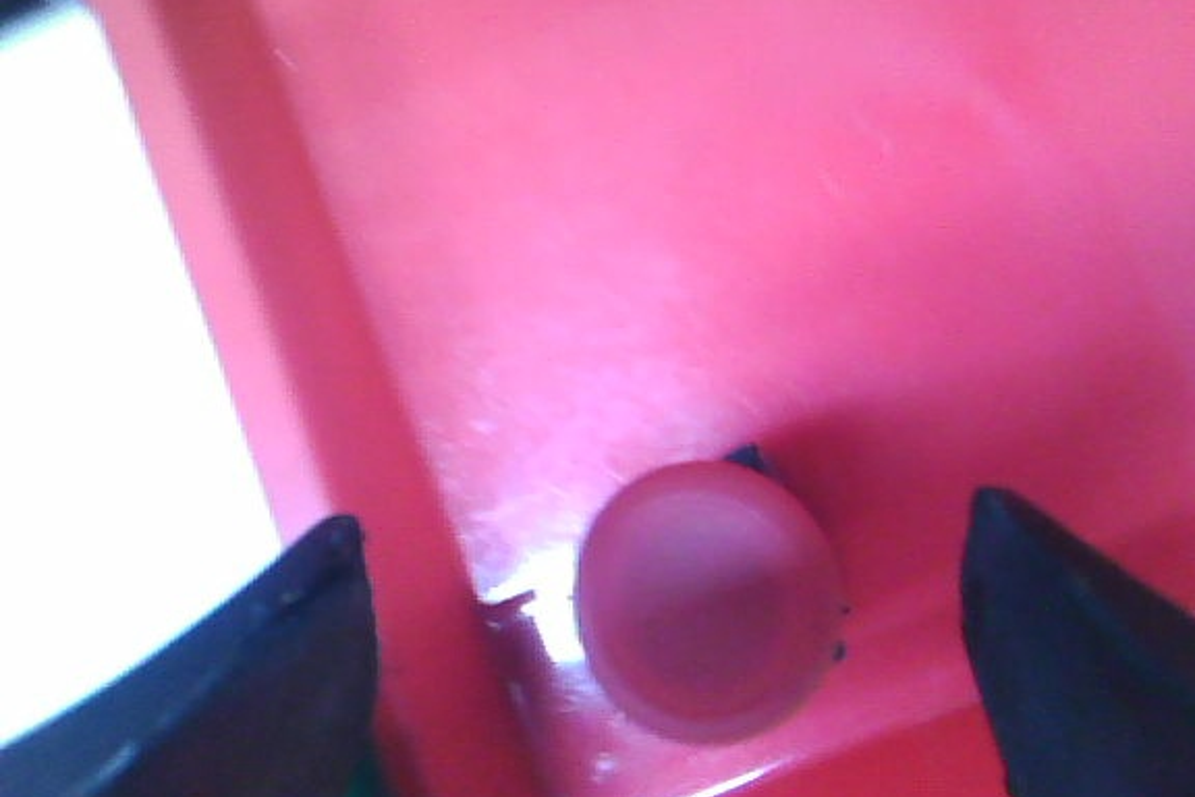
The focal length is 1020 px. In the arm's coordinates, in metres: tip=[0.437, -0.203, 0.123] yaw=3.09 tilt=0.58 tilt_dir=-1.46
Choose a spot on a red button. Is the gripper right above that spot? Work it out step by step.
Red button: pixel (708, 600)
Where the gripper would land: (700, 574)
Gap right in the image: about 0.001 m
Gap up in the image: about -0.003 m
Image right, in the arm's axes = (cos(yaw), sin(yaw)) = (cos(3.09), sin(3.09)) = (-0.999, 0.052)
Image up, in the arm's axes = (-sin(yaw), cos(yaw)) = (-0.052, -0.999)
Move = gap right * image right + gap up * image up = 0.001 * (-0.999, 0.052) + (-0.003) * (-0.052, -0.999) = (-0.001, 0.003) m
Goal = tip + move = (0.437, -0.203) + (-0.001, 0.003) = (0.436, -0.200) m
Distance to move = sqrt((-0.001)^2 + 0.003^2) = 0.003 m
Lined up (within 0.02 m)? 0.003 < 0.02, so yes
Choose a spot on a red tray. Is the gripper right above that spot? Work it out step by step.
Red tray: pixel (872, 142)
Where the gripper would land: (700, 574)
Gap right in the image: about 0.034 m
Gap up in the image: about 0.087 m
Image right, in the arm's axes = (cos(yaw), sin(yaw)) = (cos(3.09), sin(3.09)) = (-0.999, 0.052)
Image up, in the arm's axes = (-sin(yaw), cos(yaw)) = (-0.052, -0.999)
Move = gap right * image right + gap up * image up = 0.034 * (-0.999, 0.052) + 0.087 * (-0.052, -0.999) = (-0.038, -0.085) m
Goal = tip + move = (0.437, -0.203) + (-0.038, -0.085) = (0.399, -0.288) m
Distance to move = sqrt((-0.038)^2 + (-0.085)^2) = 0.093 m
Lined up (within 0.02 m)? 0.093 >= 0.02, so no
